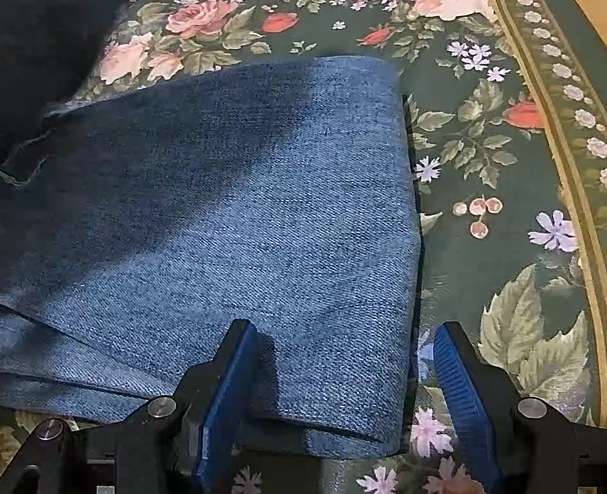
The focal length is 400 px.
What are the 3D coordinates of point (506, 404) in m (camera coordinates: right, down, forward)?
(0.043, 0.035, 0.073)

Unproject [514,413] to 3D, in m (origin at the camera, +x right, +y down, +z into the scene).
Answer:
(0.043, 0.035, 0.069)

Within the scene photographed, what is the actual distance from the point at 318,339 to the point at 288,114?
9.9 cm

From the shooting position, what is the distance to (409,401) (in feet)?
0.364

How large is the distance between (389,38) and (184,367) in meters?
0.215

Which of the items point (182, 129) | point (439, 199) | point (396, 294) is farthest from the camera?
point (182, 129)

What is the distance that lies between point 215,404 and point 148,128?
153 millimetres

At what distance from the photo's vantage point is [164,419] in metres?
0.074

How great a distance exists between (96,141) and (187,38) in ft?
0.460

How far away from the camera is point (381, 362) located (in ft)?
0.350

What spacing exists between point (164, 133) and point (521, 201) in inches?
6.39

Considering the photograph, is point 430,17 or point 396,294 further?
point 430,17

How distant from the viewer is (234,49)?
0.268 m

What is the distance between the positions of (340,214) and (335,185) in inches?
0.52

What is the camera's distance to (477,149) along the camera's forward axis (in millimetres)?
153

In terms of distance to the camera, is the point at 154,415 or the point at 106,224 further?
the point at 106,224

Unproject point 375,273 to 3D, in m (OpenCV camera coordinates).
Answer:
(0.023, 0.008, 0.126)

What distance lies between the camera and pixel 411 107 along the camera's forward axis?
0.186 m

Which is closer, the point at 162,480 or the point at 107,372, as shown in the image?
the point at 162,480

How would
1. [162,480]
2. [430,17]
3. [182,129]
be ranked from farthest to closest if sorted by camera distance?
[430,17], [182,129], [162,480]

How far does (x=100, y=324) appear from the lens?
0.133 metres

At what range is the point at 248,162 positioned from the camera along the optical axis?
0.162 m

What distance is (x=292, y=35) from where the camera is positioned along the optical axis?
0.262 metres
